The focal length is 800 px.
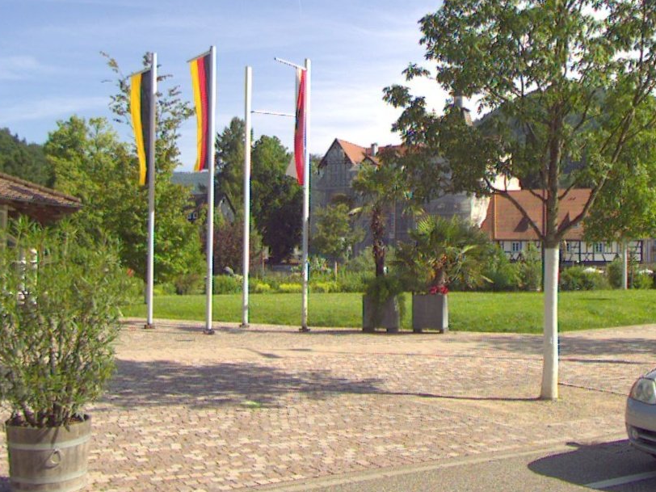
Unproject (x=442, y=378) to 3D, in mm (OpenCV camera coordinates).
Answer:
(1626, 1814, 11305)

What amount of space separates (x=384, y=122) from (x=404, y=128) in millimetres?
1286

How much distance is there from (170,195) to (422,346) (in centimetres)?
1680

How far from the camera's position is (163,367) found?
1161 centimetres

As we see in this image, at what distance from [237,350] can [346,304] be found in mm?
10286

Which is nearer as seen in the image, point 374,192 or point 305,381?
point 305,381

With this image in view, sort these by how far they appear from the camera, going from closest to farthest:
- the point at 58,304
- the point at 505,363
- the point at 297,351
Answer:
the point at 58,304
the point at 505,363
the point at 297,351

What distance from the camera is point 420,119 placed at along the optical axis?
36.7 ft

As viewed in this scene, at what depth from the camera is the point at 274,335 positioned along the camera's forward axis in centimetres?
1729

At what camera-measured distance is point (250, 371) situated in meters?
11.6

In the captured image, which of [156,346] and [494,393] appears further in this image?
[156,346]

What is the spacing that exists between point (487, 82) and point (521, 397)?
3.97m

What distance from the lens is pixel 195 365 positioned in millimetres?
11943

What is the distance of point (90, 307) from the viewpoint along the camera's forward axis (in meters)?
5.62

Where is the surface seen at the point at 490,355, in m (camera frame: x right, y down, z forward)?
(2.83, 1.84, 13.88)

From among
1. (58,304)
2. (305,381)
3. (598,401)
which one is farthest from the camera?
(305,381)

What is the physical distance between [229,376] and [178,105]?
2149 cm

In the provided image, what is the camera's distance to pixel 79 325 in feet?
18.1

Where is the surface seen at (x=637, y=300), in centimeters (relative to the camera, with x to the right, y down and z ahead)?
(1033, 177, 2664)

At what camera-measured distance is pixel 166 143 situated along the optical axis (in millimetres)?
28752

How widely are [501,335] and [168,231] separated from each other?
1655 centimetres

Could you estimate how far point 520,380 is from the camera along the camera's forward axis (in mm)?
11362

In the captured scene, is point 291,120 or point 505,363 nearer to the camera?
point 505,363
